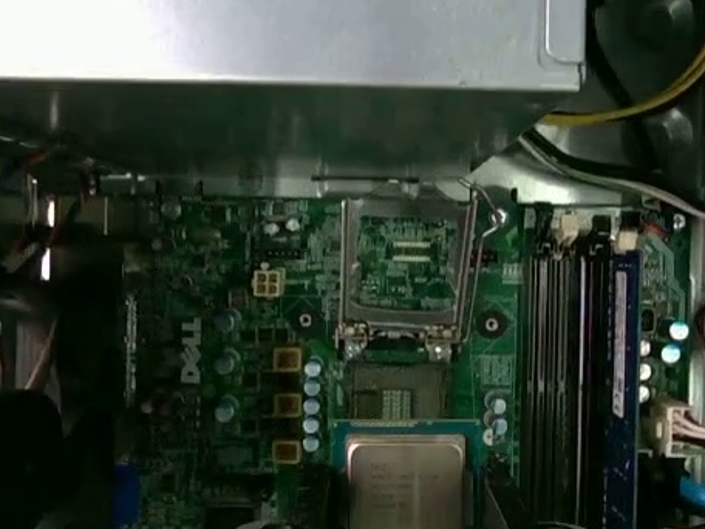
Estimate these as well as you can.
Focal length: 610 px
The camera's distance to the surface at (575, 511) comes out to 24.3 centimetres.
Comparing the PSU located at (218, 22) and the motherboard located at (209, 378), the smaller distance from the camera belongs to the PSU.
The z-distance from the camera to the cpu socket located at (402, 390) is 24.6 centimetres.
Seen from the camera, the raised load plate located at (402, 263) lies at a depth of 24.6 centimetres.
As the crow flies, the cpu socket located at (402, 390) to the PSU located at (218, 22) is 17.4 centimetres.
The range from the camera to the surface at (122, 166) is 22.9 centimetres.
